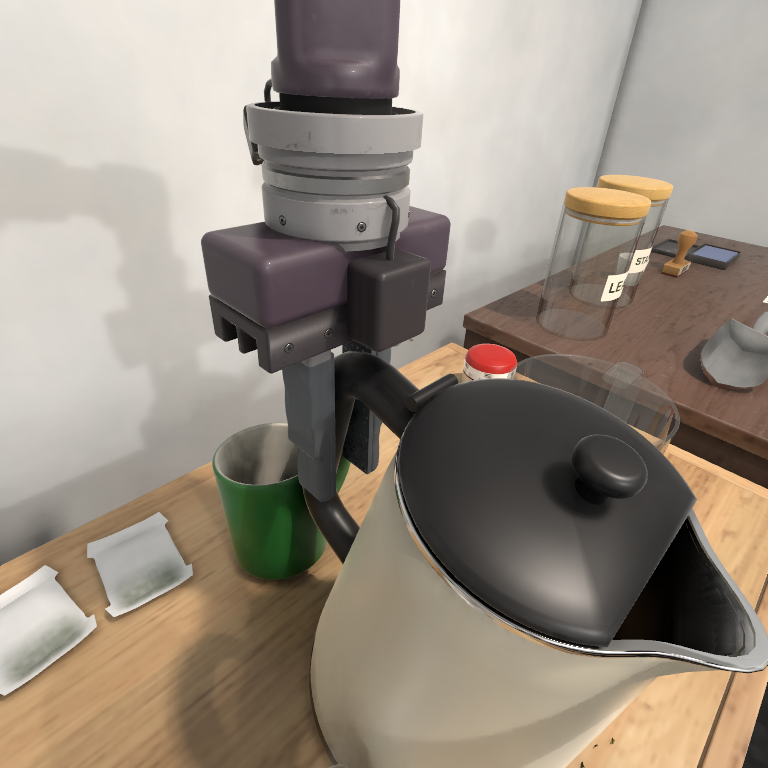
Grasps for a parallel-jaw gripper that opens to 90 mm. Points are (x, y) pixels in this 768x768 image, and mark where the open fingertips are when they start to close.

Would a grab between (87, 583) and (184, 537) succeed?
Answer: Yes

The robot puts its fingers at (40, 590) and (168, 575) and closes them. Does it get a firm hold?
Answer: No

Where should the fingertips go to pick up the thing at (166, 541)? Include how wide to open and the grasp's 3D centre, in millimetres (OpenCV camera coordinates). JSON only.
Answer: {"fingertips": [[86, 591], [189, 540]], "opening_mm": 77, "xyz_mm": [-192, 142, 377]}

